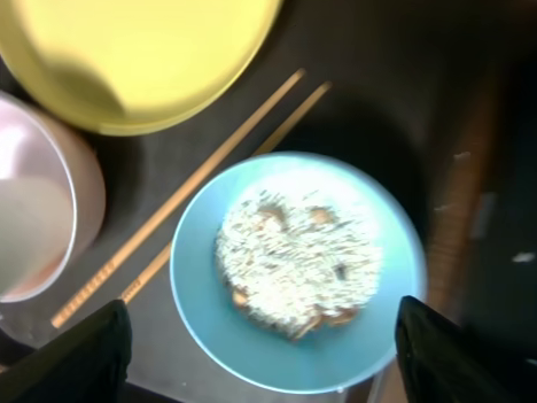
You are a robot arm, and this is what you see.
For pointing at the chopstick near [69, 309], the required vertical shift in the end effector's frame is down.
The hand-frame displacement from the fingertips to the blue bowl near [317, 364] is 32 mm right, 93 mm down and 71 mm forward.
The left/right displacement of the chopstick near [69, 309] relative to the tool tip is 135 mm left.
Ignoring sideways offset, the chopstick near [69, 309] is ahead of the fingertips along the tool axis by 135 mm.
